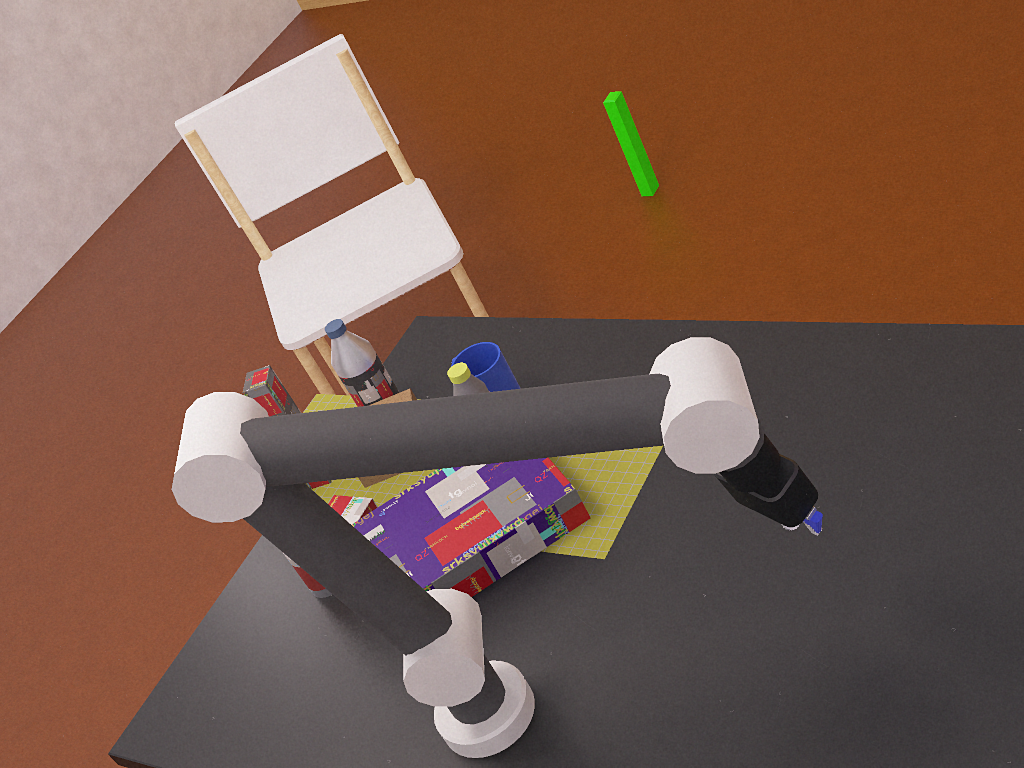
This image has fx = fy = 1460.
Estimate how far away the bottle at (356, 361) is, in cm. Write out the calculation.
Physical size ≈ 6.4 cm
Opposite edges: (337, 373), (374, 351)
Size in the image = √((374 − 337)² + (373 − 351)²) = 43 px
Depth = focal length × physical size ÷ size in the image = 1460 × 6.4 ÷ 43 = 217.3 cm
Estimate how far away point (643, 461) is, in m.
1.963
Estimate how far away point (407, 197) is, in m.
3.373
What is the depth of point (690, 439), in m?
1.359
